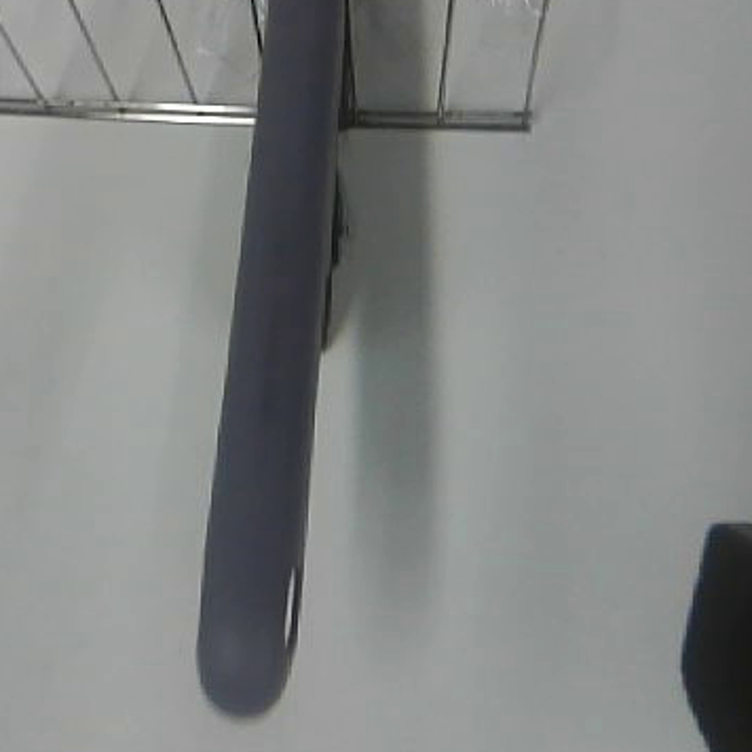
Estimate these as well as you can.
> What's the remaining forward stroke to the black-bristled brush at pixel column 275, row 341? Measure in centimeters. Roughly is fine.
approximately 17 cm
